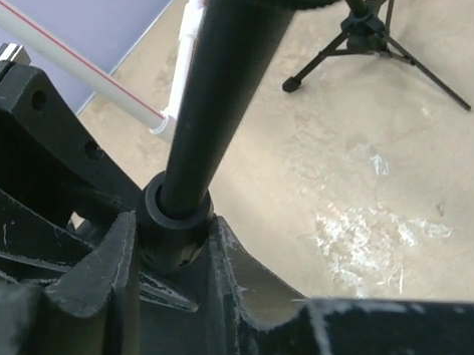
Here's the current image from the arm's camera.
If the thin black rod at (243, 27) were nudged slightly to the left in the image, would the gap between it and the small black tripod at (364, 36) in the photo shrink?
No
If the small black tripod at (364, 36) drifted to the left in the image, would it gain clearance from the thin black rod at (243, 27)?
No
Would a depth camera at this viewpoint give the small black tripod at (364, 36) a greater depth reading than the thin black rod at (243, 27)?
Yes
